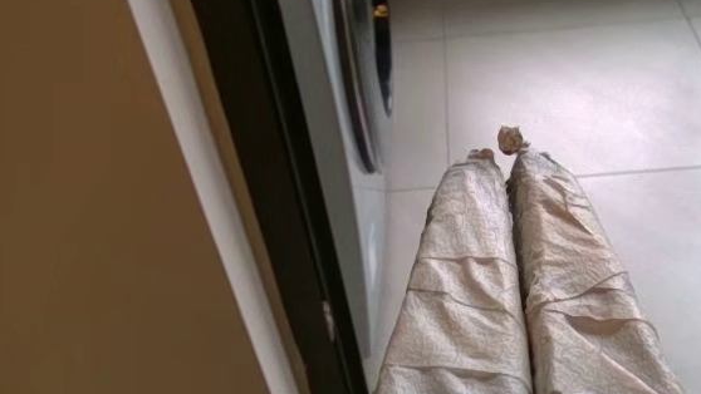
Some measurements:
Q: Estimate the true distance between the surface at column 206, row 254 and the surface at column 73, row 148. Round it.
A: 0.12 m
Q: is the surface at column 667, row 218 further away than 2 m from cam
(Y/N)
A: N
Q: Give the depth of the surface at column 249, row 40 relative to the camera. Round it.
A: 0.59 m
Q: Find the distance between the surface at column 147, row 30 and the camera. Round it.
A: 0.51 m
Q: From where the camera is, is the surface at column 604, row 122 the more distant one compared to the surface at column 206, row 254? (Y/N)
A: Y
